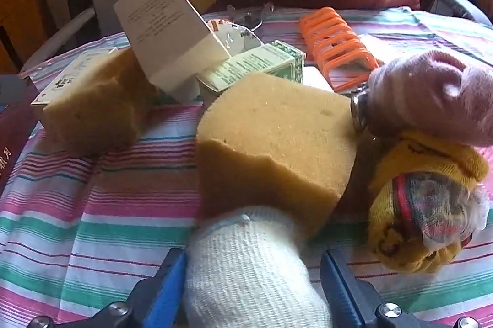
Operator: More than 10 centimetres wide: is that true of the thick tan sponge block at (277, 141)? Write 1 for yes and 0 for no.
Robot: 0
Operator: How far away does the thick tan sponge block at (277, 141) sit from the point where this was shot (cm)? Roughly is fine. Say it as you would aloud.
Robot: twelve centimetres
